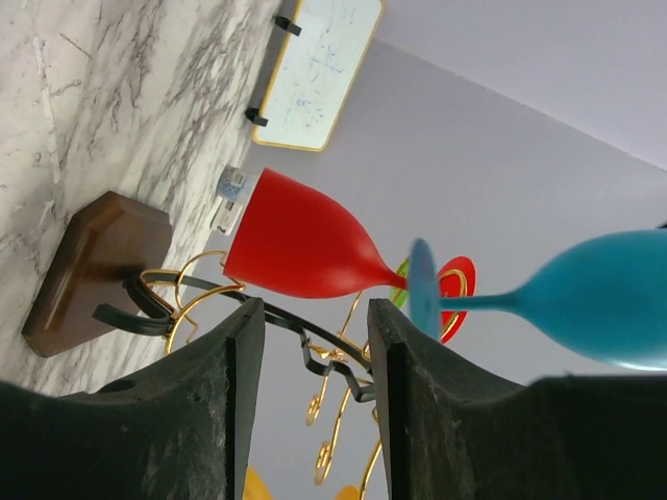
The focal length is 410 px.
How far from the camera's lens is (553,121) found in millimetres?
898

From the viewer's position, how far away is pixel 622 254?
19.4 centimetres

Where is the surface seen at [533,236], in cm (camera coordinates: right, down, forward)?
(43.0, -3.3, 88.9)

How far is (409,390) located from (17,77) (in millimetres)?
228

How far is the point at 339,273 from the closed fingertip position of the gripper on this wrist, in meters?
0.128

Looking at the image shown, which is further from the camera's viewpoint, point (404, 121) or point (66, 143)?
point (404, 121)

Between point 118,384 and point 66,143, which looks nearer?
point 118,384

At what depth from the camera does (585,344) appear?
0.647 feet

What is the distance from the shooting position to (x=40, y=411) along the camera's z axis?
1.47 inches

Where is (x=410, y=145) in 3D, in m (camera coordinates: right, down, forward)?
(0.158, -0.226, 0.868)

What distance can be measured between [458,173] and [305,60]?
1.309 ft

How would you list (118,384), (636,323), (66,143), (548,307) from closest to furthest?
(118,384)
(636,323)
(548,307)
(66,143)

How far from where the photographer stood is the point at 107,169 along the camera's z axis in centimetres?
30.8

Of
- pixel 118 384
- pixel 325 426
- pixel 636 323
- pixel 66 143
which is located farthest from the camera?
pixel 325 426

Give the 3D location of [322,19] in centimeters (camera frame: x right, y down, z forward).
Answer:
(-2.1, -37.1, 64.9)

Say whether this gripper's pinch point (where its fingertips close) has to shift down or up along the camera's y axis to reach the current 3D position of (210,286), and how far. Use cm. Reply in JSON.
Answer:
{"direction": "down", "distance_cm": 2.6}

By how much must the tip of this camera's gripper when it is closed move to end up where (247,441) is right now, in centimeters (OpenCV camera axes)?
(-1.8, 3.4, -3.6)

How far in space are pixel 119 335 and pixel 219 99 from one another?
0.314 m

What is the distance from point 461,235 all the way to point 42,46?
79.3 cm

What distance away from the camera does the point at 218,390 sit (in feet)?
0.271

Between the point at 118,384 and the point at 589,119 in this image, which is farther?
the point at 589,119

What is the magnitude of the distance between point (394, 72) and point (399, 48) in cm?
4.9

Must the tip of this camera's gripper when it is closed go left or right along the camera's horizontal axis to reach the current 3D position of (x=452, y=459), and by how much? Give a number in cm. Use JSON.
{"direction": "right", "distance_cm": 2.4}

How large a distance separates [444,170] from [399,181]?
101mm

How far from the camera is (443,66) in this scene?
859 millimetres

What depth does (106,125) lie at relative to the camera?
0.925 feet

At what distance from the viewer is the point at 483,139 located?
88.3 cm
